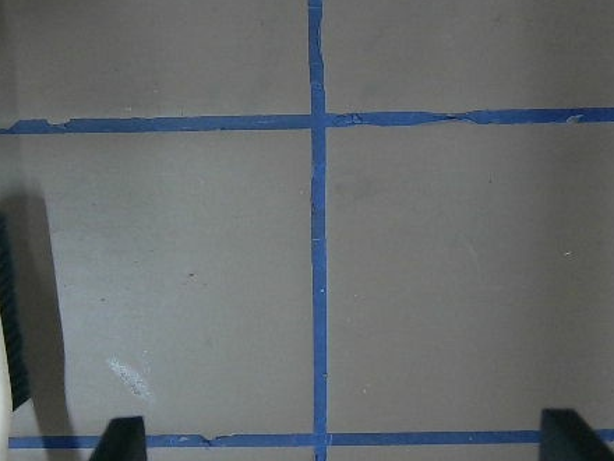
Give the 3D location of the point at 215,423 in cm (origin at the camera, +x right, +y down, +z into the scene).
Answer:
(-6.9, 14.6, 49.8)

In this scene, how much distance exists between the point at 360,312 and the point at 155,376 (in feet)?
0.527

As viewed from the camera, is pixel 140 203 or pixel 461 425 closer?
pixel 140 203

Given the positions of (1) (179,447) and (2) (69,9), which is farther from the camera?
(1) (179,447)

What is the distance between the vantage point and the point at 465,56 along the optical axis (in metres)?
0.445

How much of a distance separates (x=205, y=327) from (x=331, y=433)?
0.125m

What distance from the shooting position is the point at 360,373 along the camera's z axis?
492 mm

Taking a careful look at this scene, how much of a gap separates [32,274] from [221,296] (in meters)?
0.138

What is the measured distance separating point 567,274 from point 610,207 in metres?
0.057

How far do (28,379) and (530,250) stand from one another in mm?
383

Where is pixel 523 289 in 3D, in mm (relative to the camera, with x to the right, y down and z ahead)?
(158, 43, 481)

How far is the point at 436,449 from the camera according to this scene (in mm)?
506

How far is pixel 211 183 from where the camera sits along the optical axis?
1.509 feet

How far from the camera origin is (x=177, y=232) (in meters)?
0.467

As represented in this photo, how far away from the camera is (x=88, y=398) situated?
0.492m

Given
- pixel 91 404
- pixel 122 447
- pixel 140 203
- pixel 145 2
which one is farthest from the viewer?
pixel 91 404

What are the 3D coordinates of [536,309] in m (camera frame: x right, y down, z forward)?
(0.168, 0.057, 0.484)

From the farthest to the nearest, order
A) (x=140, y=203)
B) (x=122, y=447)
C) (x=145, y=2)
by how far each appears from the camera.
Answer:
(x=140, y=203)
(x=145, y=2)
(x=122, y=447)

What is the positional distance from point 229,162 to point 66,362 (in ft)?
0.638

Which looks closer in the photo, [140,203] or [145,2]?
[145,2]

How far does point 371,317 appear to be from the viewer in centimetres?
48.3

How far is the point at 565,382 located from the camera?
49.6cm

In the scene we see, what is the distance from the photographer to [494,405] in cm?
49.9
